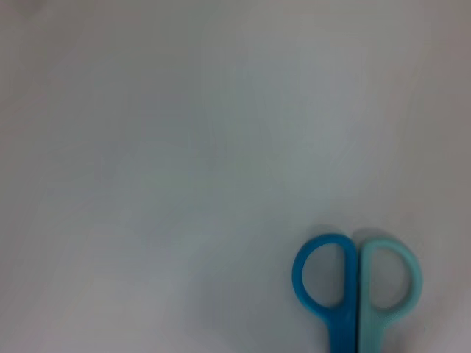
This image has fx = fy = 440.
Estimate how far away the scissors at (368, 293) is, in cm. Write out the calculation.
Physical size ≈ 5.2 cm
Opposite edges: (295, 293), (420, 293)
Size in the image = 420 − 295 = 125 px
Distance = focal length × physical size ÷ size in the image = 440 × 5.2 ÷ 125 = 18.3 cm
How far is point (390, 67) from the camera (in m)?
0.20
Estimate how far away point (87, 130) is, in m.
0.21
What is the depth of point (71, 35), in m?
0.21
